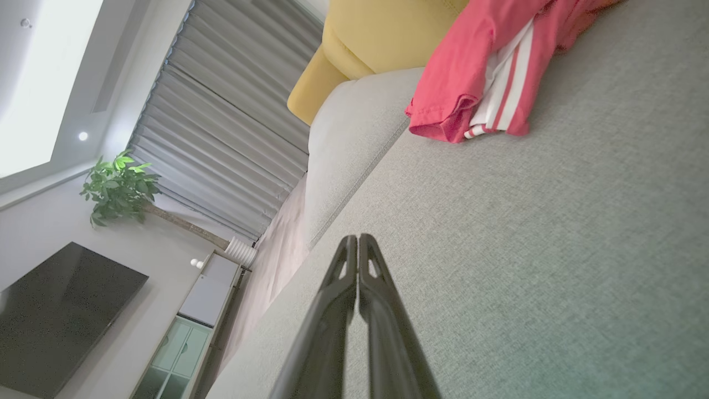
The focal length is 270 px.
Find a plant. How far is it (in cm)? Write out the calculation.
Pixel: (119, 185)
Edges: (116, 156), (123, 220)
Span in pixels = √((123 − 116)² + (220 − 156)²) = 64 px
Physical span ≈ 70.1 cm
Distance = focal length × physical span / span in pixels = 270 × 70.1 / 64 = 295.7 cm
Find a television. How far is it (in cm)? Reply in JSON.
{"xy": [56, 316], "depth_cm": 184.1}
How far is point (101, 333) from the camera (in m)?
1.956
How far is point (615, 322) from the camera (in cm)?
11.3
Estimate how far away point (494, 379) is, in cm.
13.9
